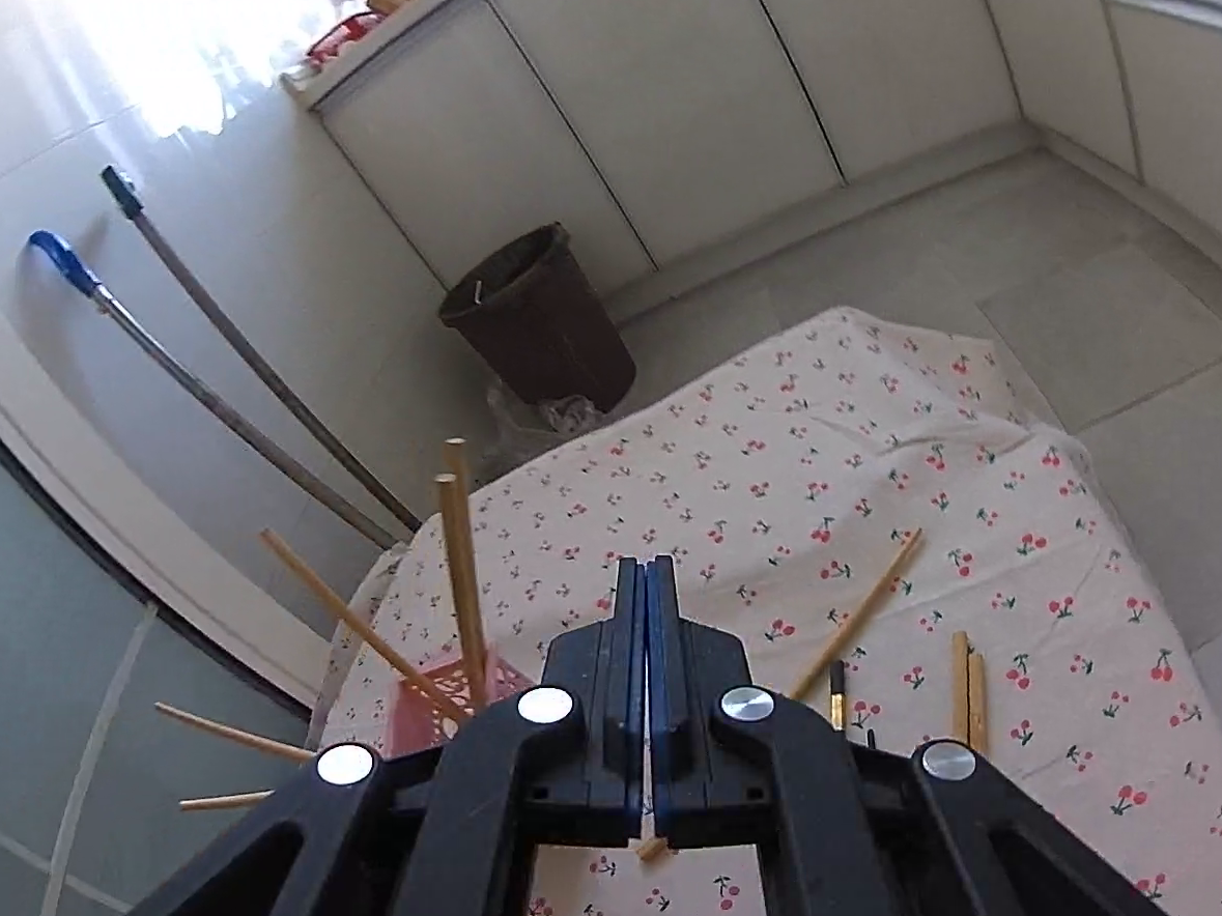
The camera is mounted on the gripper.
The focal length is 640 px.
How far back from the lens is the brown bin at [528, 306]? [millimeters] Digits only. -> 969
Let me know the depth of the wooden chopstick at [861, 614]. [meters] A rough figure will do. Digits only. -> 0.33
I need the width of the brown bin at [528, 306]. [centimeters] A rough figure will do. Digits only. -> 21
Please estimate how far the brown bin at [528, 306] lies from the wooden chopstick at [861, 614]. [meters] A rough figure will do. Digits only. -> 0.77
